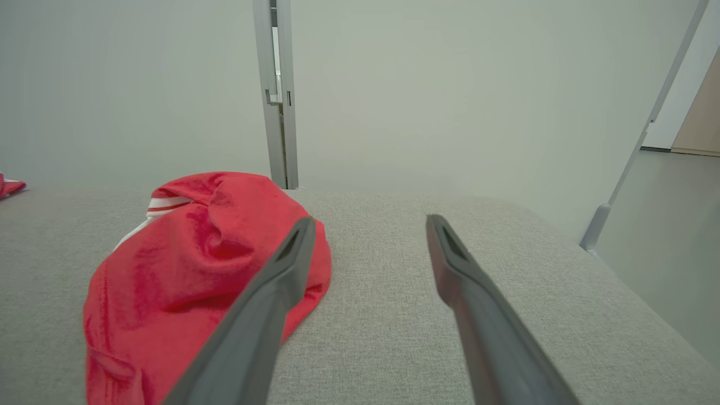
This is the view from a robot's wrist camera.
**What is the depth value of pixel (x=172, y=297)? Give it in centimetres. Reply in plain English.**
Measured from the camera, pixel (x=172, y=297) is 23.4 centimeters away.

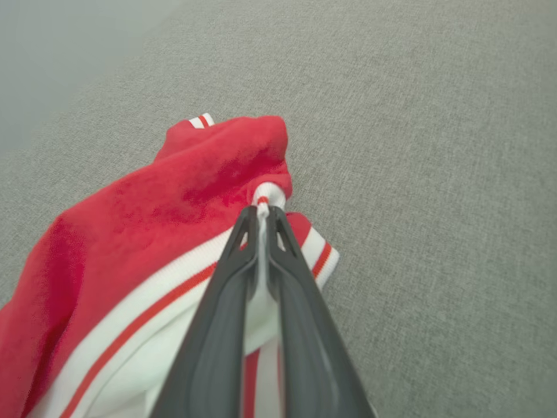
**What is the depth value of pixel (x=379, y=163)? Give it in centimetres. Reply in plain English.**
Measured from the camera, pixel (x=379, y=163) is 18.7 centimeters away.

